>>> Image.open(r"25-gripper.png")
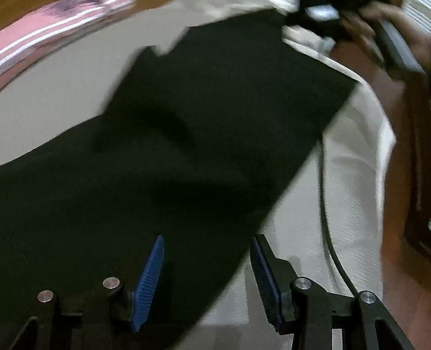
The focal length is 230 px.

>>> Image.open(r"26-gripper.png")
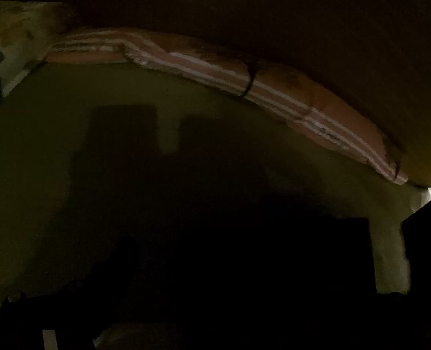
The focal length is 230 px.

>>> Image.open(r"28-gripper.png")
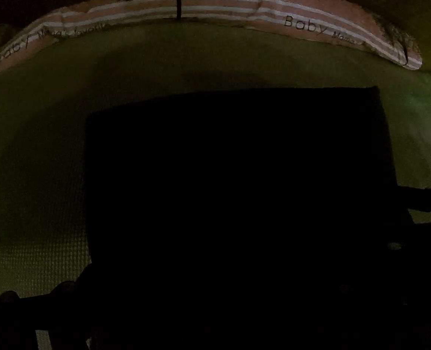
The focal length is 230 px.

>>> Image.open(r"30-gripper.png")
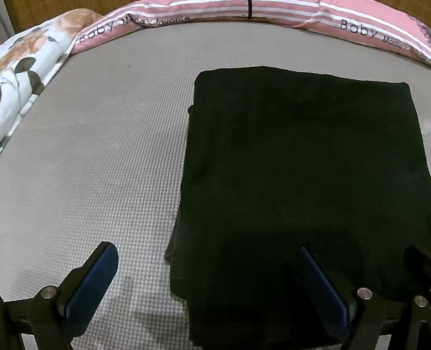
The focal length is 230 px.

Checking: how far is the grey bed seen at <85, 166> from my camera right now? Approximately 22.4 centimeters.
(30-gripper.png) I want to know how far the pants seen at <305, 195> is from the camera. About 15.9 centimeters.
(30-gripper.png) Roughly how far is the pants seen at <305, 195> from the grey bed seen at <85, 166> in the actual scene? It's about 21.8 centimeters.
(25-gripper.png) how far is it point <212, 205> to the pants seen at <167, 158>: That's roughly 5.9 centimeters.
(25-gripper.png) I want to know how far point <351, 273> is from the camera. Looks like 16.2 centimeters.
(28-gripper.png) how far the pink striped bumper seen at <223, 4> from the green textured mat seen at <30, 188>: Looks like 39.3 centimeters.
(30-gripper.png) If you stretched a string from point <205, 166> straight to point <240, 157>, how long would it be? It's about 2.6 centimeters.
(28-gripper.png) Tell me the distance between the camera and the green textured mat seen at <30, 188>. 15.9 centimeters or so.
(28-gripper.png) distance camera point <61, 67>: Around 26.4 centimeters.
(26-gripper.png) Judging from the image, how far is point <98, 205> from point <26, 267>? Straight line: 10.0 centimeters.
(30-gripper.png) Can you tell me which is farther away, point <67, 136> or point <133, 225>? It's point <67, 136>.
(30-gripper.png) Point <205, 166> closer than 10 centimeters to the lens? Nope
